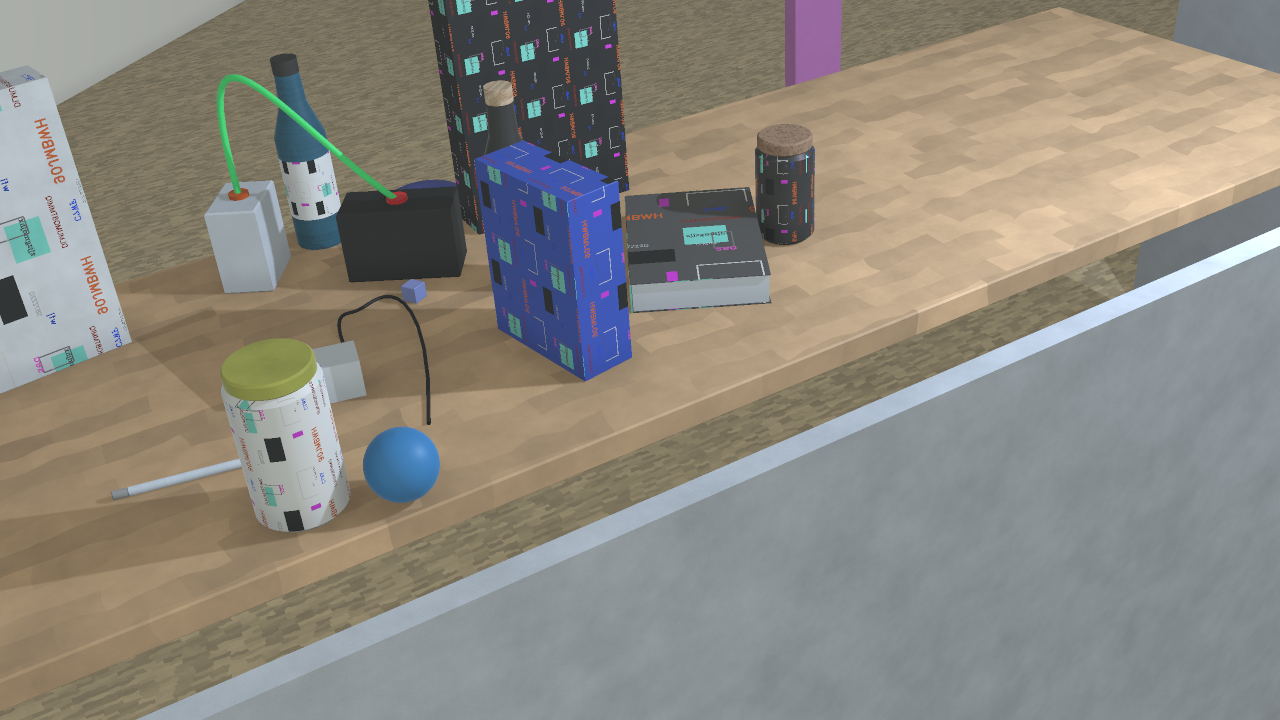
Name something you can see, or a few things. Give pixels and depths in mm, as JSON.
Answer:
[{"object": "block", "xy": [341, 371], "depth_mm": 1277}, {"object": "ball", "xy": [401, 464], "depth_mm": 1107}]

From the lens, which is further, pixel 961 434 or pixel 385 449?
pixel 385 449

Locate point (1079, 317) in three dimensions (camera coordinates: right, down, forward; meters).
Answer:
(0.321, -0.031, 0.949)

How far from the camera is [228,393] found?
105.7cm

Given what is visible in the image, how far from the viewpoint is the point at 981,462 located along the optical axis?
0.94 metres

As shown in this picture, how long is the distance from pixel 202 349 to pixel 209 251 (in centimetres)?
183.9

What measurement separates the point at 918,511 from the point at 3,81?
955 millimetres

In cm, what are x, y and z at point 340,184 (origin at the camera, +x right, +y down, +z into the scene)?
(-78.7, -46.1, 341.4)

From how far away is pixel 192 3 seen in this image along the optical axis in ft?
15.19

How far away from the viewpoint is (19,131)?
1.26m

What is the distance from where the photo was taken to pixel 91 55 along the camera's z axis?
4.19 meters

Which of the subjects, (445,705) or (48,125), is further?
(48,125)

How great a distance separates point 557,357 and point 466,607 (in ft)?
1.97

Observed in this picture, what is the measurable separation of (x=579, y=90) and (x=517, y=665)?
938mm

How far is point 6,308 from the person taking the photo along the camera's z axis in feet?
4.32

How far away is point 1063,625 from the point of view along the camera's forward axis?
1.10 m

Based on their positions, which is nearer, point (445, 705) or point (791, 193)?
point (445, 705)

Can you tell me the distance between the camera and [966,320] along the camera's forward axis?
103.94 inches
